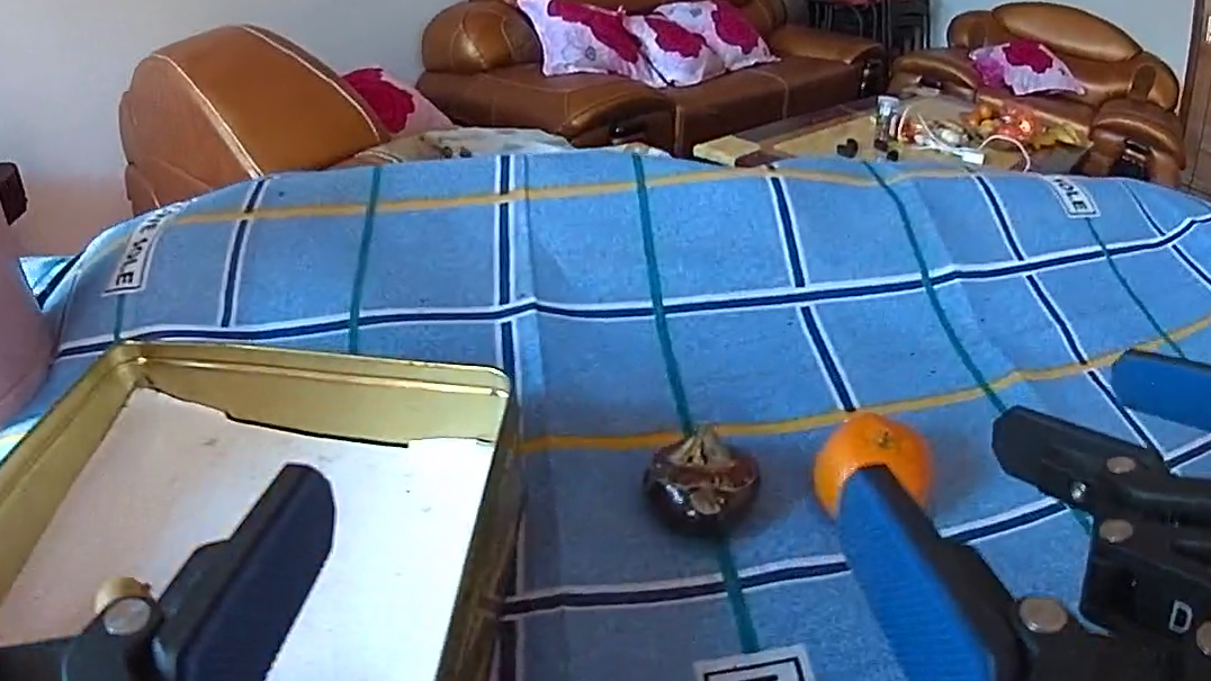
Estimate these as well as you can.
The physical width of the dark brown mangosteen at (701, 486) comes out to 4.0 cm.
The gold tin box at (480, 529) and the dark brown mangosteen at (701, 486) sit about 8.6 cm from each other.
